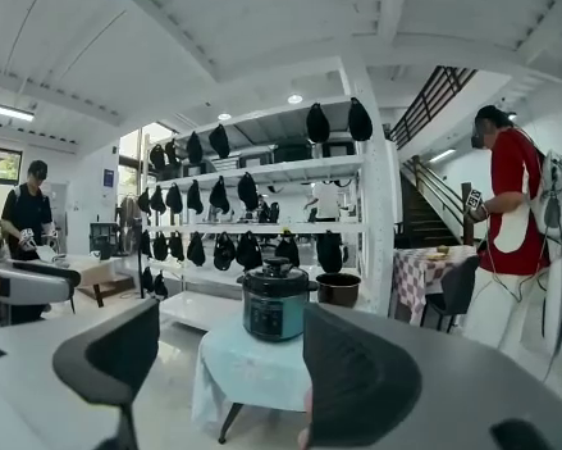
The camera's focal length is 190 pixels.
<question>When you look at this photo, can you tell me which of the two, the cooker @ 277,300 or the spot at pixel 60,171, is positioned farther away from the camera that took it?</question>
<answer>The spot at pixel 60,171.</answer>
<question>Need to know the nearer one: the spot at pixel 182,327 or the spot at pixel 222,255.</question>
<answer>The spot at pixel 222,255.</answer>
<question>the spot at pixel 159,290 further from lens than the spot at pixel 222,326
Return a boolean.</question>
<answer>True</answer>
<question>How far from the camera would you say the spot at pixel 140,60 is?</question>
<answer>About 1.32 m.</answer>
